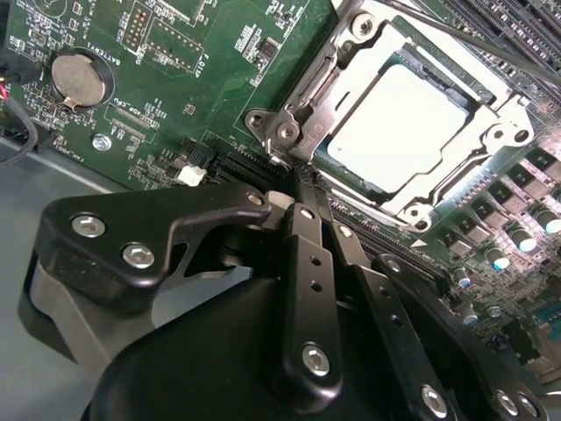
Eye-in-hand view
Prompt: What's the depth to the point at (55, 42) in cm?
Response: 13.0

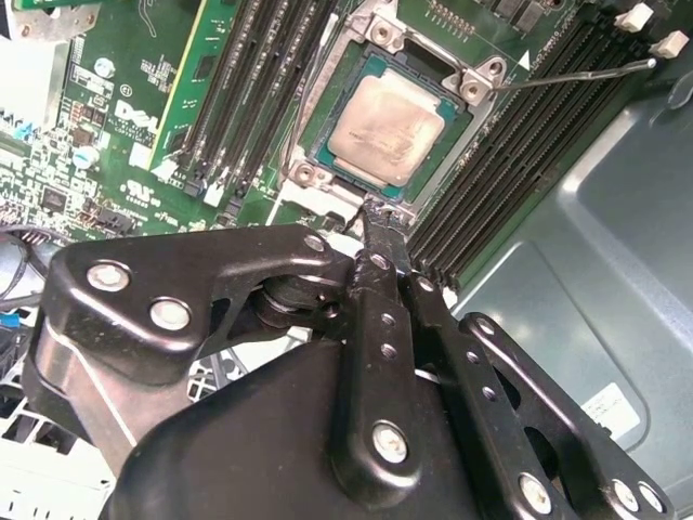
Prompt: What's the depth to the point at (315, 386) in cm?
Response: 7.4

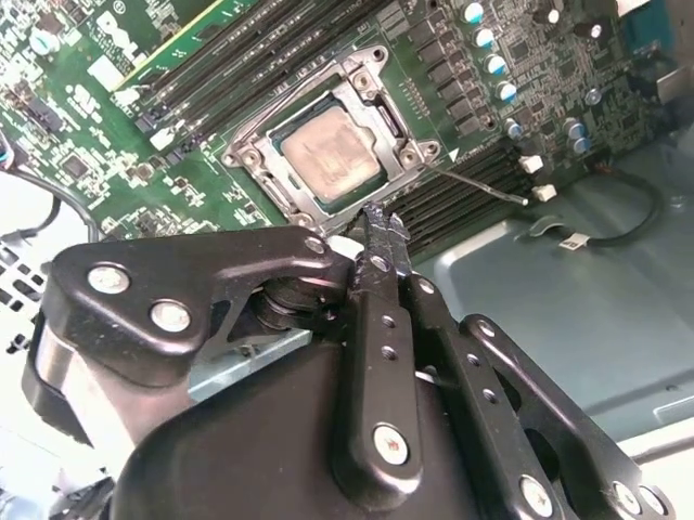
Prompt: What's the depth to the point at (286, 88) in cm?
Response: 21.3

